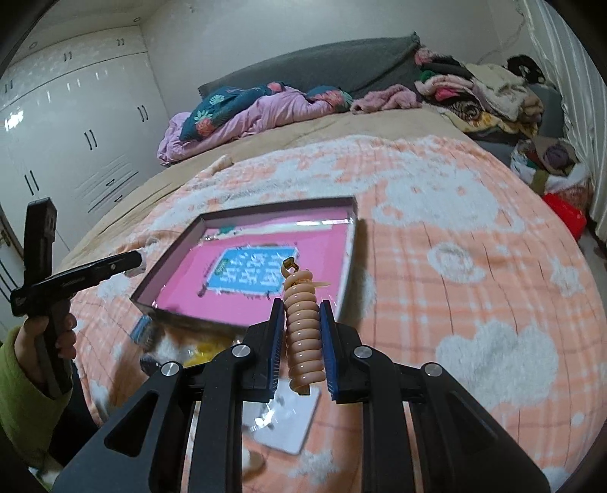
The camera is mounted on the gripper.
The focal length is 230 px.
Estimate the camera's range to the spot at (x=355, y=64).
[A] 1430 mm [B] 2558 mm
A
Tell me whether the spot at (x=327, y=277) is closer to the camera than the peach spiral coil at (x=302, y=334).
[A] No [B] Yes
A
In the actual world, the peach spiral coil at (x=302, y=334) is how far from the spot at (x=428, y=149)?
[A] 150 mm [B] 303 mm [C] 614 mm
C
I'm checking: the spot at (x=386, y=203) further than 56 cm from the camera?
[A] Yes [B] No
B
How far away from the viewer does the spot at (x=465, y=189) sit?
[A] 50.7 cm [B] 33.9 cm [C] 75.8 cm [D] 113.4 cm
B
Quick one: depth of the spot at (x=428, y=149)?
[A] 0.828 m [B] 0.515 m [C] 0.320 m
B
